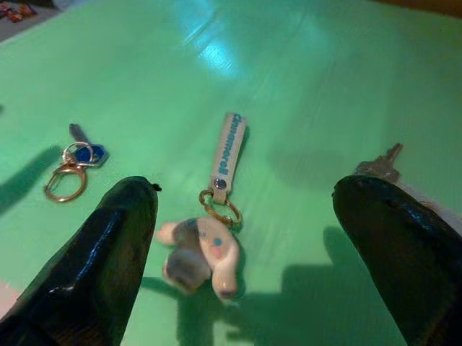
(1) Compare the blue-headed key with the pink pig keychain: which one is closer to the camera?
Solution: The pink pig keychain
(2) If I'm looking through this camera, how far away is the white tag? Use centimetres. A rough figure will do.
Solution: 19 centimeters
(3) Tell me if the white tag would slide into a 3 centimeters opening without touching the sides. (Y/N)
Solution: Y
(4) What's the as-the-crow-flies distance from the white tag near [225, 161] to the blue-headed key near [82, 155]? Use centimetres. A rough figure will do.
Solution: 9 centimeters
